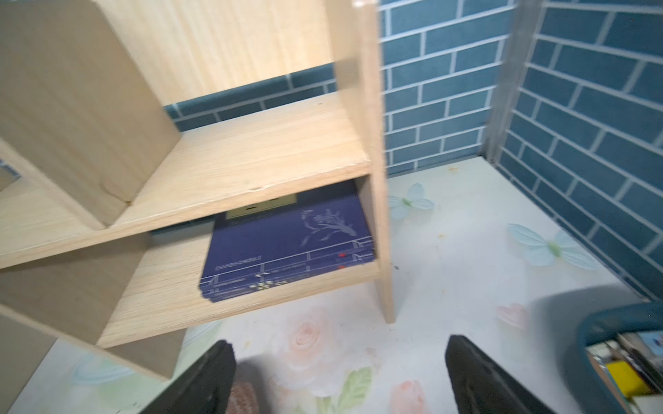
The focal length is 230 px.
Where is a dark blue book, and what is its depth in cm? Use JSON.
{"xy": [287, 247], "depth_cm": 25.7}
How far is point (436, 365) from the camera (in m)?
0.290
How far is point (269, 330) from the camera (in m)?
0.357
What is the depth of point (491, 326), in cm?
31.0
